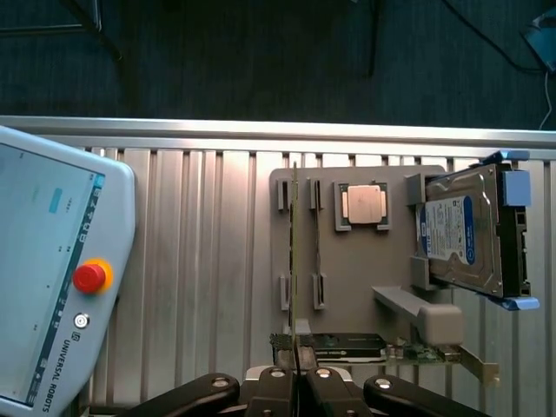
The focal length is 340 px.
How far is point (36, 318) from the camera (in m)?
0.369
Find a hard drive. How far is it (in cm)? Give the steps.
Location: (472, 226)
Edges: (473, 168), (473, 289)
Size in the image = 289 - 168 = 121 px
Real size ≈ 10.2 cm
Depth = focal length × real size / size in the image = 340 × 10.2 / 121 = 28.7 cm
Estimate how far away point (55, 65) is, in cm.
125.9
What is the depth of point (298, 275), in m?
0.396
